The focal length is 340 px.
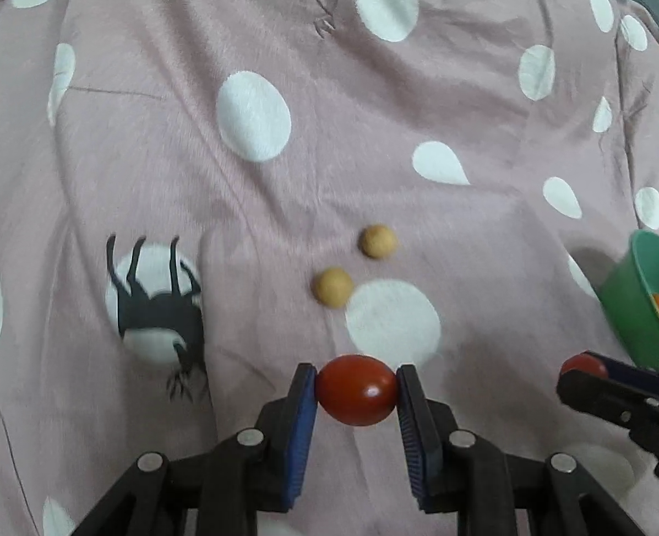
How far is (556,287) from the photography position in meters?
0.240

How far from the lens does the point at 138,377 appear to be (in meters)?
0.174

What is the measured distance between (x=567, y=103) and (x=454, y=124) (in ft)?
0.646

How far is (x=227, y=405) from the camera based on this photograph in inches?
5.91

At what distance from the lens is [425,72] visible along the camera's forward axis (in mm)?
269

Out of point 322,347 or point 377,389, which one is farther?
point 322,347

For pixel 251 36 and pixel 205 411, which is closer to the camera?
pixel 205 411

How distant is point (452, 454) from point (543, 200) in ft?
1.333

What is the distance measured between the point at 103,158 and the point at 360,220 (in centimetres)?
20.1

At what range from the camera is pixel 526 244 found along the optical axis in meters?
0.270

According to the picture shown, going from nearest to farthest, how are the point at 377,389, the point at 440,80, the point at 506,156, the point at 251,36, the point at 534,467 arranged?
the point at 534,467, the point at 377,389, the point at 251,36, the point at 440,80, the point at 506,156

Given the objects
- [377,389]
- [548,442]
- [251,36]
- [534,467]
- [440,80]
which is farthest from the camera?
[440,80]

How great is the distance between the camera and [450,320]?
23.5cm

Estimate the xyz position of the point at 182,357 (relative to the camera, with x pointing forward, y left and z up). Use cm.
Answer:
(18.4, 8.9, -5.2)

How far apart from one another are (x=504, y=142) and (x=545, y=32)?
0.154 metres

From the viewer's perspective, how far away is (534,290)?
0.248 metres

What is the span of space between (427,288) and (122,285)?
21.5 centimetres

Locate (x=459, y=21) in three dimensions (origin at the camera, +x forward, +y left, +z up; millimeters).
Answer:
(241, -116, 238)

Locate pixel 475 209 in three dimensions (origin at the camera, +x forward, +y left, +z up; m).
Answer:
(0.289, -0.134, 0.056)

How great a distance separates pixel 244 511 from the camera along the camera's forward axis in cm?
5.3

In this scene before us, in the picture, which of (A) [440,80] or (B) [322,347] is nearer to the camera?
(B) [322,347]

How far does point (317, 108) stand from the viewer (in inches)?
10.46

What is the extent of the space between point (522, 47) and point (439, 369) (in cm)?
34.3
